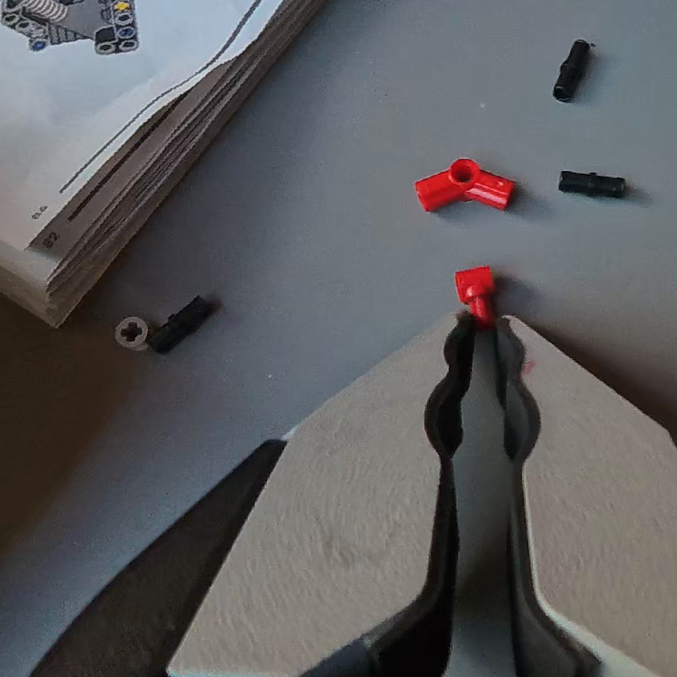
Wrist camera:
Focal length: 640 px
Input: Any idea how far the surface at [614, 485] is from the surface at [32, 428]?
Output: approximately 5.3 in
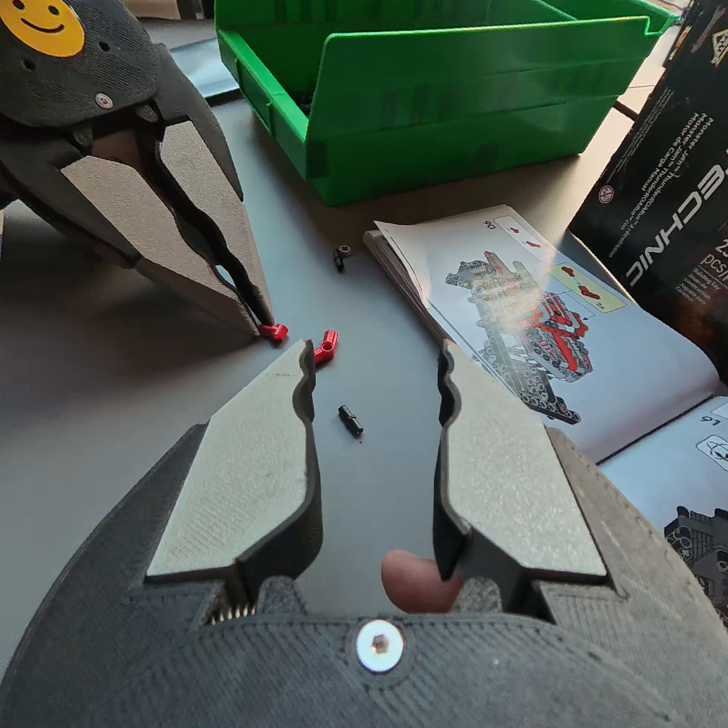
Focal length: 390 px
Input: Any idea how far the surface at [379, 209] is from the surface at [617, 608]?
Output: approximately 11.3 in
